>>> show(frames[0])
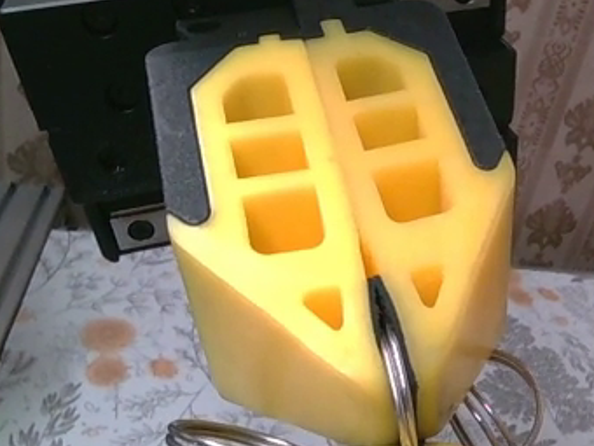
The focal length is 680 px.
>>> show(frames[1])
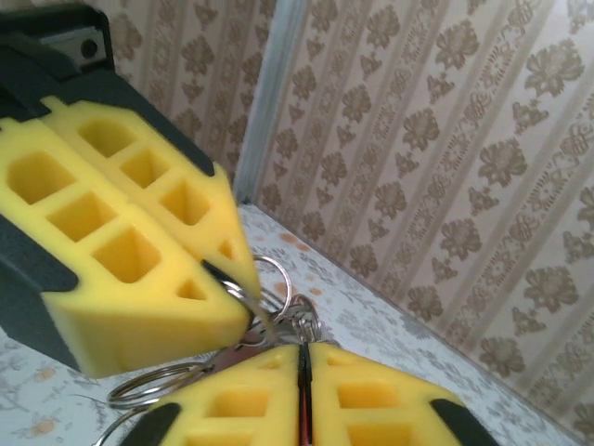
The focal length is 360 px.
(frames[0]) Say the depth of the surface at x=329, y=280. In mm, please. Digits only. 89
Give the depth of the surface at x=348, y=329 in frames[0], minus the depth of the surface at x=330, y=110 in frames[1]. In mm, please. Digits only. -655
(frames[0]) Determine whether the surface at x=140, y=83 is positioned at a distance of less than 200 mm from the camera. Yes.
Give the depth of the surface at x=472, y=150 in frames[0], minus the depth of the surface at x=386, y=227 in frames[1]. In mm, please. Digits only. -587
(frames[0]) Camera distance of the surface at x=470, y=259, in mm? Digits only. 90
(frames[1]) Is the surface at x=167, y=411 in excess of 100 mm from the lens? No.
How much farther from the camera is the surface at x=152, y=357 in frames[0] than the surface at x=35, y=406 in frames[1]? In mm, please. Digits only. 207
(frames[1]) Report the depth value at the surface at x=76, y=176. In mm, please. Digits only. 74
